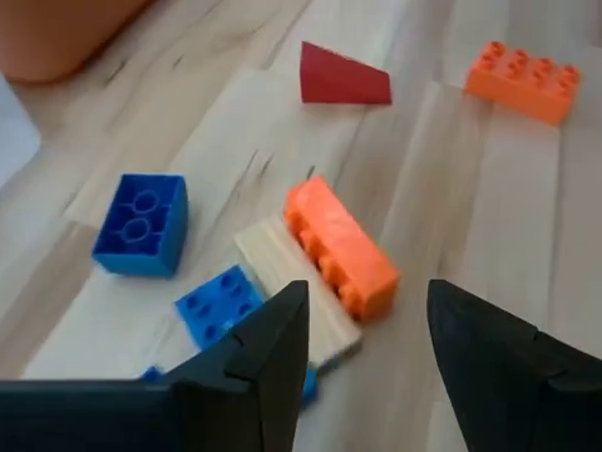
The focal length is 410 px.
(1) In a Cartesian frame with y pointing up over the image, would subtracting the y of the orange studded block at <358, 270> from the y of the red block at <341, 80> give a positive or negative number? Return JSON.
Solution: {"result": "positive"}
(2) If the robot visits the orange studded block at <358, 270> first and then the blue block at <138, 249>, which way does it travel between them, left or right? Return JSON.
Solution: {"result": "left"}
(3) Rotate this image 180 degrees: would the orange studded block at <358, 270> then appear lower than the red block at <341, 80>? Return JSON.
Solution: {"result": "no"}
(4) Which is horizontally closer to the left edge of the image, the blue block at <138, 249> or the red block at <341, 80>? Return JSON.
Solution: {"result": "the blue block"}
